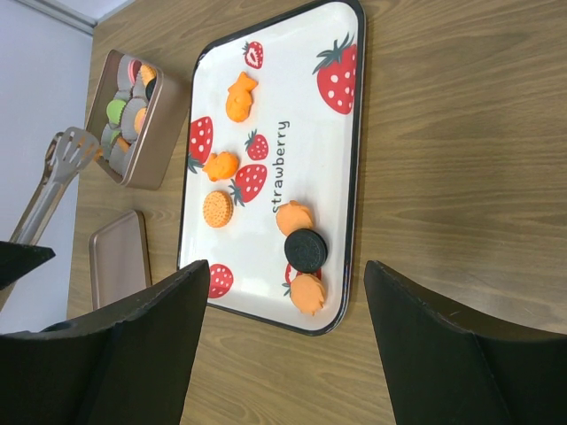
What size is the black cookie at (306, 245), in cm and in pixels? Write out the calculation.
True size ≈ 4.5 cm
Opposite edges: (306, 228), (306, 273)
Size in pixels = 273 - 228 = 45 px
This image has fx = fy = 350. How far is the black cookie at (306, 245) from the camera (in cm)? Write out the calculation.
Distance = focal length · true size / size in pixels = 350 · 4.5 / 45 = 35.0 cm
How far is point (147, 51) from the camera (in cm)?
61.2
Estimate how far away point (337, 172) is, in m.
0.356
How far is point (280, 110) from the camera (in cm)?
40.8
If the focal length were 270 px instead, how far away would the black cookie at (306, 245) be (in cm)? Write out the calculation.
Distance = focal length · true size / size in pixels = 270 · 4.5 / 45 = 27.0 cm
